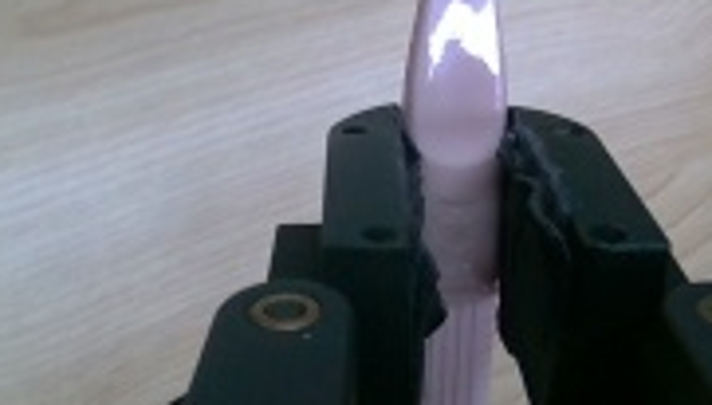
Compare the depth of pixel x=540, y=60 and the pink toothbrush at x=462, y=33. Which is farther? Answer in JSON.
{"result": "pixel x=540, y=60"}
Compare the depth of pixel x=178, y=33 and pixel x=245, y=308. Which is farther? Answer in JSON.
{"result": "pixel x=178, y=33"}
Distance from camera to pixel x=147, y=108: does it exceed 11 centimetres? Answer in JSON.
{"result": true}
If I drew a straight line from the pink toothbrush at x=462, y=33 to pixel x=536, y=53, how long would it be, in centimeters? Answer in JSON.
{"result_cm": 14.8}
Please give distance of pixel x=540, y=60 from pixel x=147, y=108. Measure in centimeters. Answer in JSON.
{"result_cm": 10.6}
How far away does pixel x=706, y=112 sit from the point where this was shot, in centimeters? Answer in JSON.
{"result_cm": 24.1}
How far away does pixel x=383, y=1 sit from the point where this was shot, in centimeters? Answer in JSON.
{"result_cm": 22.8}
